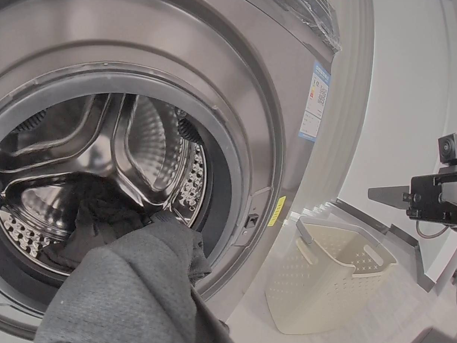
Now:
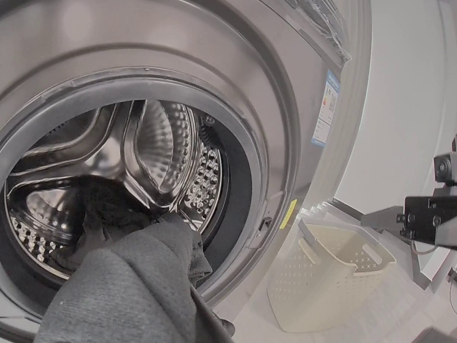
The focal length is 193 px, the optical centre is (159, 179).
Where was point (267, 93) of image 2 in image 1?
[243, 85]
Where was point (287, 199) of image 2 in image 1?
[275, 195]
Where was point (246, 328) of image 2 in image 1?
[242, 329]
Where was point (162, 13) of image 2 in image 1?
[124, 11]
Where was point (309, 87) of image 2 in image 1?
[292, 79]
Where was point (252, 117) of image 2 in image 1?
[227, 110]
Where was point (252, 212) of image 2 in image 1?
[233, 208]
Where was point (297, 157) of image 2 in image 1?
[283, 151]
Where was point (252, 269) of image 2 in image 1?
[241, 267]
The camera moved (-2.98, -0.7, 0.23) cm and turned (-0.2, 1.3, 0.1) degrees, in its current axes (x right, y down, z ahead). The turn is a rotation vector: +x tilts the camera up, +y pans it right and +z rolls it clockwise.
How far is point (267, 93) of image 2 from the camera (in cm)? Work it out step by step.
Match in image 1: (243, 85)
Lens distortion: too large to triangulate
Estimated depth ≈ 16.7 cm
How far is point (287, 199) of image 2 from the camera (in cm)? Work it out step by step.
Match in image 1: (275, 195)
Lens distortion: too large to triangulate
Estimated depth ≈ 26.0 cm
